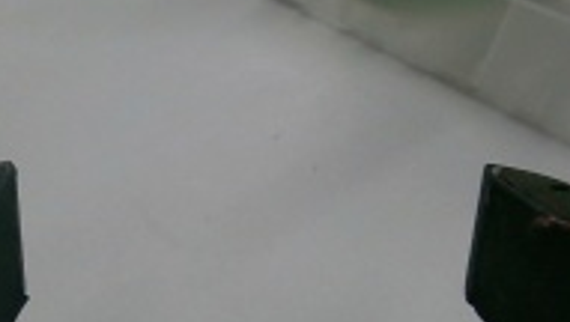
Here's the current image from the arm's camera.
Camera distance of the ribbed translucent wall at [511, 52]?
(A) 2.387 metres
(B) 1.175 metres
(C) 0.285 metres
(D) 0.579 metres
C
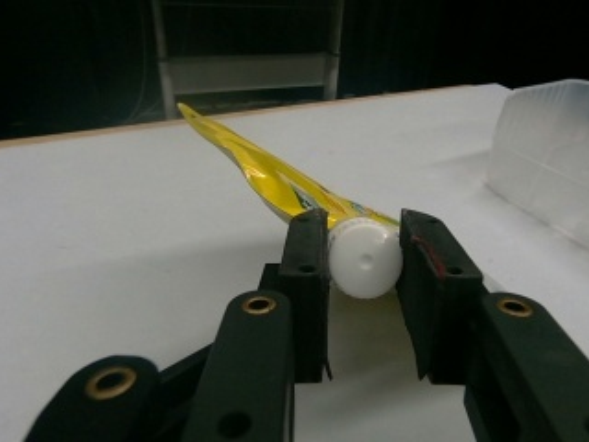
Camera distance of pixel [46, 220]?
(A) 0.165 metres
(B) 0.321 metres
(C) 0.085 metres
B
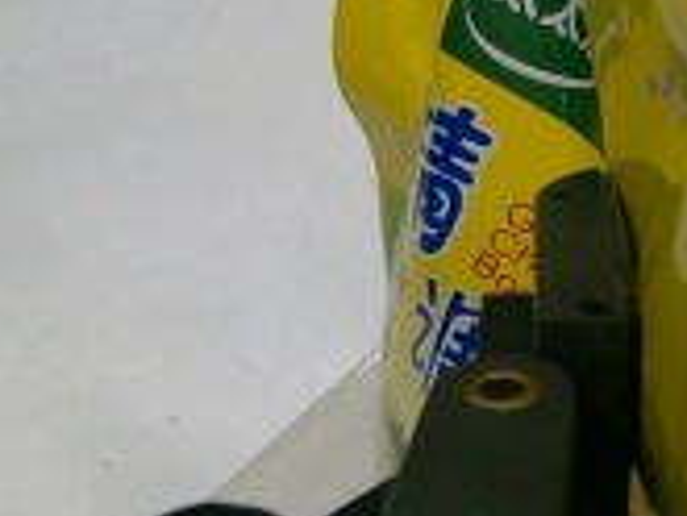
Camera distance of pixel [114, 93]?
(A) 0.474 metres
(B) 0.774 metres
A
